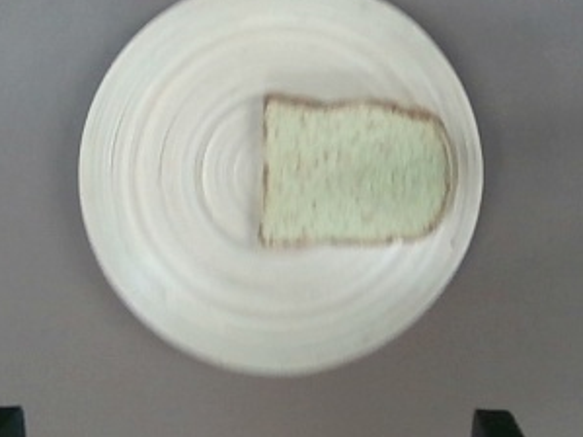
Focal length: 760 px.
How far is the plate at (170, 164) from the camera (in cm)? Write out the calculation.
Actual size ~ 31.6 cm
Opposite edges: (137, 315), (421, 31)
Size in pixels = sqrt((421 - 137)**2 + (315 - 31)**2) = 402 px
Distance from the camera = focal length * actual size / size in pixels = 760 * 31.6 / 402 = 59.7 cm
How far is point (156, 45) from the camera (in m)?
0.579
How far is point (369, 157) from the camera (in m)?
0.575
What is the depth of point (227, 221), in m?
0.604
